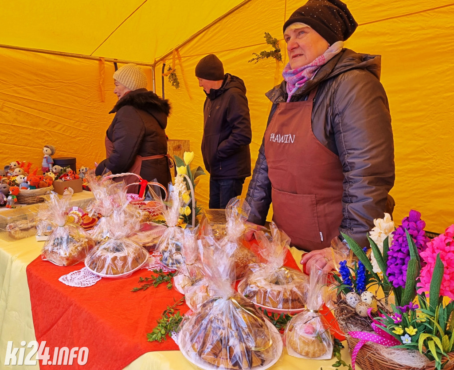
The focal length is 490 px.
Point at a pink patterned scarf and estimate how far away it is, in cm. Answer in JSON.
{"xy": [307, 69], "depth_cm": 203.3}
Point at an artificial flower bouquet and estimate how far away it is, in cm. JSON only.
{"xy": [187, 188], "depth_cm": 208.4}
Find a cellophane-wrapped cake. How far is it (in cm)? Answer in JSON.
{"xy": [227, 324], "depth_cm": 137.6}
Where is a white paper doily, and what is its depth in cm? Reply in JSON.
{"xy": [80, 278], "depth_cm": 181.0}
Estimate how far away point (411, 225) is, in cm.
129.5
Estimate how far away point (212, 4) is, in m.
4.286
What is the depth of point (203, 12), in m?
4.403
